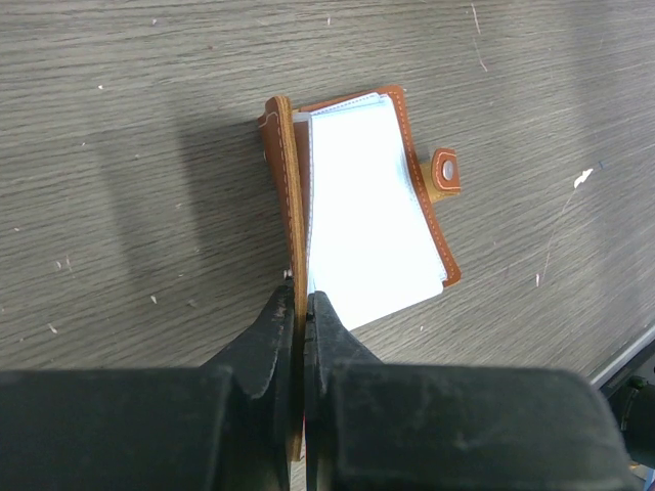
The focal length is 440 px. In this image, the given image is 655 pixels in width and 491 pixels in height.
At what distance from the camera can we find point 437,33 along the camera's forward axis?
0.24 m

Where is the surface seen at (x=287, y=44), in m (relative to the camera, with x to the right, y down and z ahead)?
(-0.018, -0.087, 0.191)

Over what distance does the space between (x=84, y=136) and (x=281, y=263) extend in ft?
0.30

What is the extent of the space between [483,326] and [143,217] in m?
0.21

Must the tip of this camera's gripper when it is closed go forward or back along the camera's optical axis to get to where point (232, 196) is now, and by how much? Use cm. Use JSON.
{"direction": "forward", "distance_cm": 3.1}

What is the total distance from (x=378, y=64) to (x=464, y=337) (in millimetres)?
161

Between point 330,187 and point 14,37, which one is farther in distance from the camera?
point 330,187

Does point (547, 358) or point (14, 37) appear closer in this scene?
point (14, 37)

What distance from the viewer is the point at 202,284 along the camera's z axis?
17.4cm

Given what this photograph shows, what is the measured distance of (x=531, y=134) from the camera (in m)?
0.29

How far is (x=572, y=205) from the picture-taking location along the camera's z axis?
1.072ft

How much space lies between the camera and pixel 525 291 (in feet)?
0.98

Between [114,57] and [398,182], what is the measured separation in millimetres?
130

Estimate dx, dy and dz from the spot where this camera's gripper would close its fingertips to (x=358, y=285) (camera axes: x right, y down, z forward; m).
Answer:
(0.024, -0.001, 0.051)

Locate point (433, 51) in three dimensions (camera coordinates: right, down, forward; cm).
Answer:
(5.7, -10.5, 24.1)

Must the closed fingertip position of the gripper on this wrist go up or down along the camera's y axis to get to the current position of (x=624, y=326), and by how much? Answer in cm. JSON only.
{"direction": "down", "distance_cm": 5.0}

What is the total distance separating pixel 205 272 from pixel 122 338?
39 millimetres

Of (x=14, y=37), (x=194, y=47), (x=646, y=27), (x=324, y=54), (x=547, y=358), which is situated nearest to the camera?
(x=14, y=37)

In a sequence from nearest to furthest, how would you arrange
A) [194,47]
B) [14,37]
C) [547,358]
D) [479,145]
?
[14,37] < [194,47] < [479,145] < [547,358]

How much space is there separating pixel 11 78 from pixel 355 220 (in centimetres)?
13.6

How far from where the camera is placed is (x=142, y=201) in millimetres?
160

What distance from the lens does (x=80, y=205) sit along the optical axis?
148mm

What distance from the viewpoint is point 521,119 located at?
288 millimetres

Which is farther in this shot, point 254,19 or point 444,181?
point 444,181

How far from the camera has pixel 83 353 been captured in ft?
0.49

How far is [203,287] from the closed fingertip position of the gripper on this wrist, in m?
0.05

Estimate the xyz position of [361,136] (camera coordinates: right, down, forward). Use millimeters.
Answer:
(15, -49, 199)
